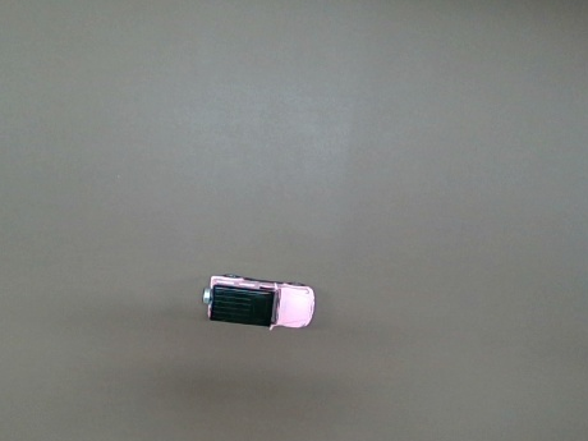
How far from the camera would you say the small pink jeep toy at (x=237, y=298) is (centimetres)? 57.0
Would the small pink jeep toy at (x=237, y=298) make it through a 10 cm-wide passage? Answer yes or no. yes
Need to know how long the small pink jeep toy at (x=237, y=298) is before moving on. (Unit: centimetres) 13.1
